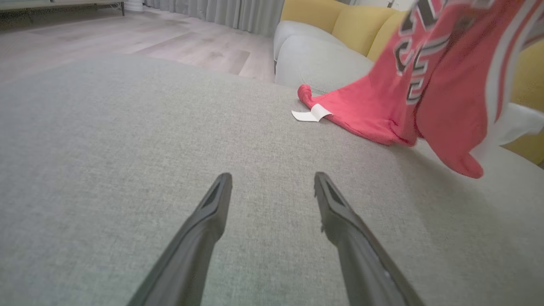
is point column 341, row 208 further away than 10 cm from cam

no

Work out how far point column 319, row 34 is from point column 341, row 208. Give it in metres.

1.90 m

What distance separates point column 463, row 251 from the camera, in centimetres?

18 cm

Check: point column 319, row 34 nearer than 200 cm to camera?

yes

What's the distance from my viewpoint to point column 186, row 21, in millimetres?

2744 mm

